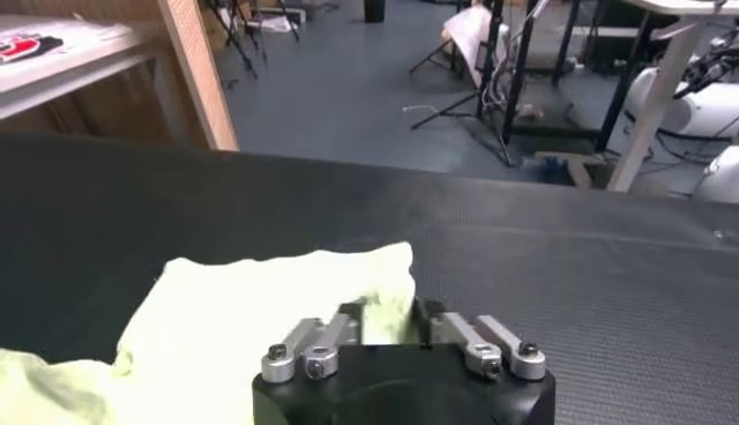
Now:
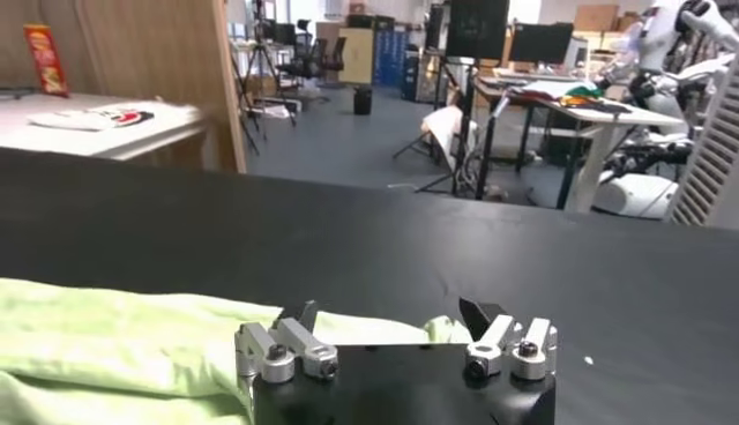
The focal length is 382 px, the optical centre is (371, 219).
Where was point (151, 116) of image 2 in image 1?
[59, 43]
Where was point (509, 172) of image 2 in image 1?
[545, 85]
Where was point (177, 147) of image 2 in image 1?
[122, 83]
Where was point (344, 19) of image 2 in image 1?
out of view
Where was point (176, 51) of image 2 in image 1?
out of view
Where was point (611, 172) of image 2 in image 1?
[685, 84]
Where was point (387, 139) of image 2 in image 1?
[402, 51]
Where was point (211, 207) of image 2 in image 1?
[49, 222]
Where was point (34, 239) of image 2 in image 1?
out of view
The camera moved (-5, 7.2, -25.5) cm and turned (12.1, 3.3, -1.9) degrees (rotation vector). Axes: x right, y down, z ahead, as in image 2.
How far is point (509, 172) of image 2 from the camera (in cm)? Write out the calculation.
In image 1: (545, 85)
Lens distortion: small
With the camera's turn undone = (545, 85) rotated by (-12.1, -3.3, 1.9) degrees = (514, 178)
Parallax in y = 178 − 172 = 6 px, too small to triangulate
Estimated depth ≈ 316.0 cm
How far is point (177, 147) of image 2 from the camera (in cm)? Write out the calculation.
In image 1: (122, 83)
Lens distortion: small
With the camera's turn undone = (122, 83) rotated by (-12.1, -3.3, 1.9) degrees = (107, 157)
Parallax in x = 107 − 177 = -70 px
Pixels from centre = 107 − 371 = -264 px
Depth = (focal length × move right − pixels from centre × move ahead) / parallax = (382 × (-5) − (-264) × (-25.5)) / (-70) = (-1910 − 6732) / (-70) = -8642 / (-70) = 123.5 cm
